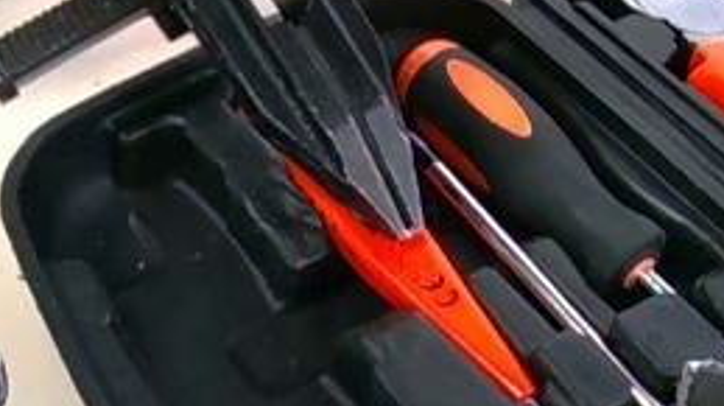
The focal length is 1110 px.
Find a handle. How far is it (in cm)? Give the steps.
Pixel: (473, 113)
Edge pixels: (493, 198), (563, 129)
Size in the image = √((563 - 493)² + (198 - 129)²) = 98 px
Physical size ≈ 2.3 cm
Distance = focal length × physical size / size in the image = 1110 × 2.3 / 98 = 26.1 cm
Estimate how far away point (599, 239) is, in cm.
24.5
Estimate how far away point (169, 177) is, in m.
0.275
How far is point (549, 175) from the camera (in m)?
0.254
